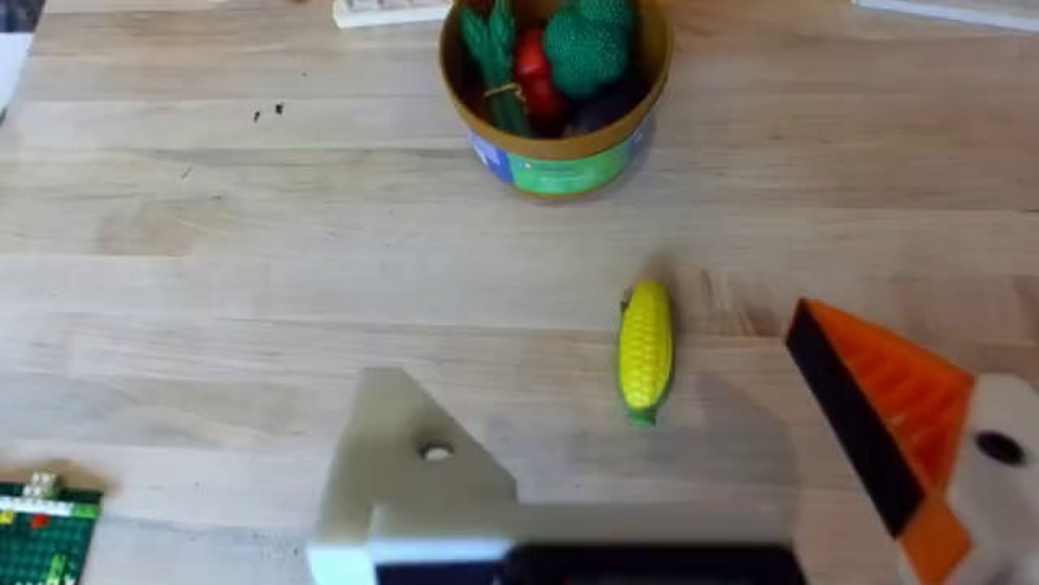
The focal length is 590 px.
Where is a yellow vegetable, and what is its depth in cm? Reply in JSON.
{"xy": [643, 340], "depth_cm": 36.0}
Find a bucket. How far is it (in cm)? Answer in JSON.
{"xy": [554, 168], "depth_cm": 35.9}
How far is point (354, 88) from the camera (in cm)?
47.6
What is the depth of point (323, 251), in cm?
43.6
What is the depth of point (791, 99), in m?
0.43
